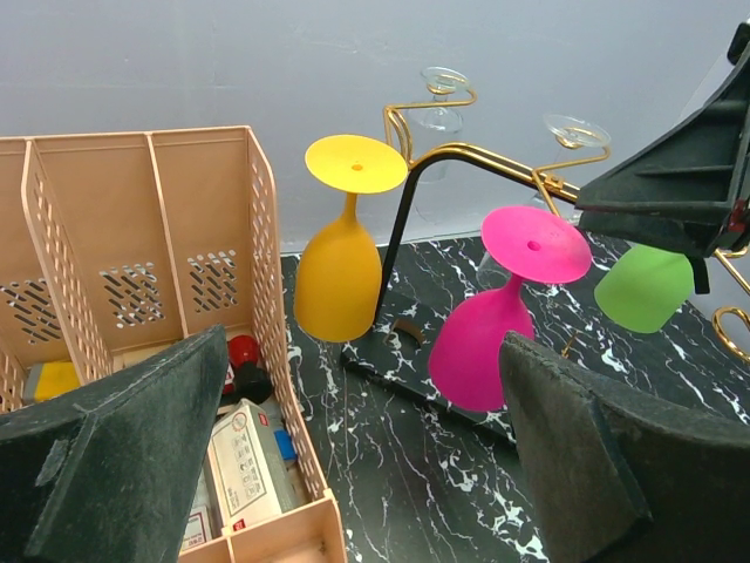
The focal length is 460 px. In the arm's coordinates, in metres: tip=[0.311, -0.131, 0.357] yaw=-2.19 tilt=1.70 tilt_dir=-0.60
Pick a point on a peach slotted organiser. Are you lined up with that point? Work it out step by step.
Peach slotted organiser: at (138, 235)
Going straight down, the gripper lands: below the picture
Offset right in the picture ≈ -0.184 m
Offset up in the picture ≈ 0.243 m
Picture right, in the arm's axes = (cos(yaw), sin(yaw)) = (cos(-2.19), sin(-2.19)) = (-0.580, -0.814)
Picture up, in the arm's axes = (-sin(yaw), cos(yaw)) = (0.814, -0.580)
Move = offset right × picture right + offset up × picture up = -0.184 × (-0.580, -0.814) + 0.243 × (0.814, -0.580) = (0.305, 0.009) m
Goal = tip + move = (0.311, -0.131) + (0.305, 0.009) = (0.616, -0.122) m
Distance to move = √(0.305² + 0.009²) = 0.305 m
Lined up (within 0.02 m)? 0.305 ≥ 0.02, so no
